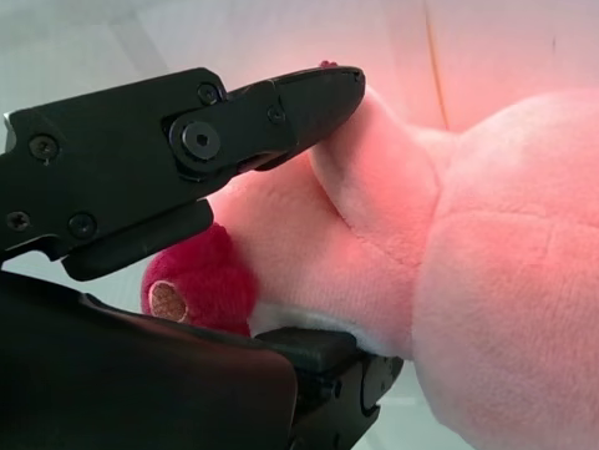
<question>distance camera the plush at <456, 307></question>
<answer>Around 10.1 cm.</answer>
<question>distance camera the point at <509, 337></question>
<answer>Around 9.5 cm.</answer>
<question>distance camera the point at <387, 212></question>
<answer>Around 11.1 cm.</answer>
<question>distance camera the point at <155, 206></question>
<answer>Around 8.2 cm.</answer>
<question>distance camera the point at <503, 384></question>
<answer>Around 9.6 cm.</answer>
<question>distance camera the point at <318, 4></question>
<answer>Around 14.1 cm.</answer>
